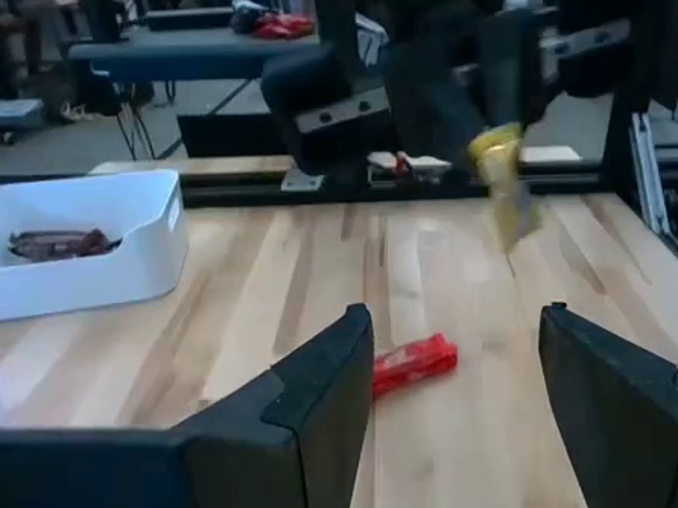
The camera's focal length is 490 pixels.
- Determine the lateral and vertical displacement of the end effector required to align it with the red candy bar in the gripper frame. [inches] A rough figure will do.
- Left: 0 inches, down: 6 inches.
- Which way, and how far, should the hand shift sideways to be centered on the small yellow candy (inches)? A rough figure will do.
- Right: 1 inch.
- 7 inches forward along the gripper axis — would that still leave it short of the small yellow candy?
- Nope.
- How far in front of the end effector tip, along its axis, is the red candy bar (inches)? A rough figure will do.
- Around 9 inches.
